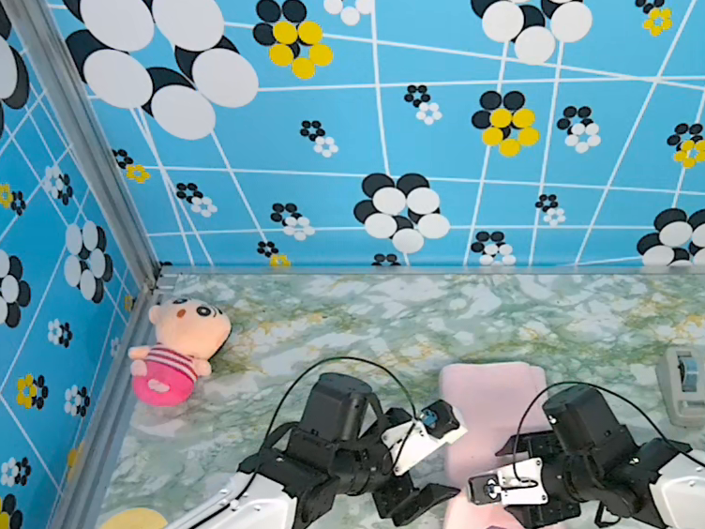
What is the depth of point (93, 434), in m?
1.08
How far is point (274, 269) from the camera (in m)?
1.28
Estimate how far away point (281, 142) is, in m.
1.08
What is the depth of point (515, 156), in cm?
109.5
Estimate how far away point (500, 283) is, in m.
1.21
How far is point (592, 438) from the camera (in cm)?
71.0
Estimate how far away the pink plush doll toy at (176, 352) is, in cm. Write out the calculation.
Physical size ≈ 17.5 cm
Edge pixels: (149, 404), (202, 299)
Size in the image = sqrt((202 - 149)^2 + (404 - 299)^2) = 118 px
Focal length ≈ 690 px
Depth = focal length * physical size / size in the image = 690 * 17.5 / 118 = 102.3 cm
